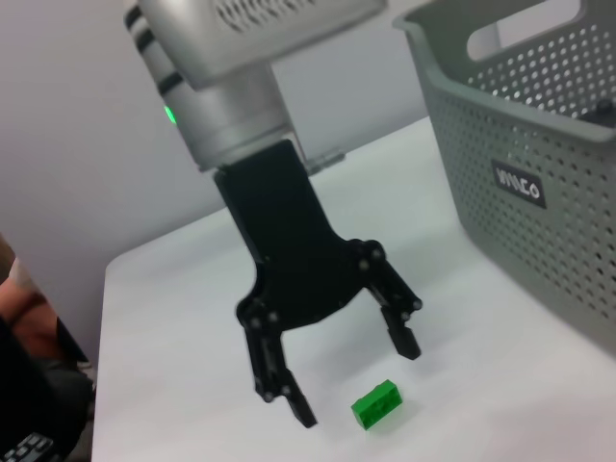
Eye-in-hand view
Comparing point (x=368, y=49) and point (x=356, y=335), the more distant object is point (x=368, y=49).
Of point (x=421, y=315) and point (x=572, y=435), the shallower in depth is point (x=572, y=435).
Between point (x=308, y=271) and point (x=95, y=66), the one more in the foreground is point (x=308, y=271).
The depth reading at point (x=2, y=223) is 27.9 inches.
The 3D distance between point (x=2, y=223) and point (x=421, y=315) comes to 20.9 inches.
